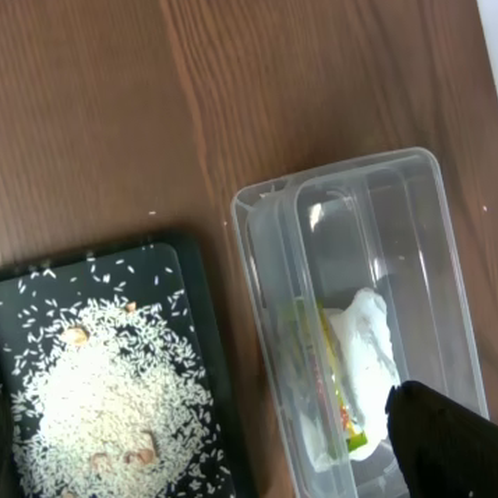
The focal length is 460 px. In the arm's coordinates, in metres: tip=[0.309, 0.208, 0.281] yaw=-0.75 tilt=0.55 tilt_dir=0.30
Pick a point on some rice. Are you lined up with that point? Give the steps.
Rice: pixel (101, 394)
Where the gripper would land: (90, 293)
Offset right in the image ≈ 0.008 m
Offset up in the image ≈ -0.082 m
Image right, in the arm's axes = (cos(yaw), sin(yaw)) = (cos(-0.75), sin(-0.75)) = (0.732, -0.682)
Image up, in the arm's axes = (-sin(yaw), cos(yaw)) = (0.682, 0.732)
Move = offset right * image right + offset up * image up = 0.008 * (0.732, -0.682) + (-0.082) * (0.682, 0.732) = (-0.050, -0.065) m
Goal = tip + move = (0.309, 0.208) + (-0.050, -0.065) = (0.259, 0.143) m
Distance to move = sqrt((-0.050)^2 + (-0.065)^2) = 0.082 m
Lined up (within 0.02 m)? 0.082 >= 0.02, so no
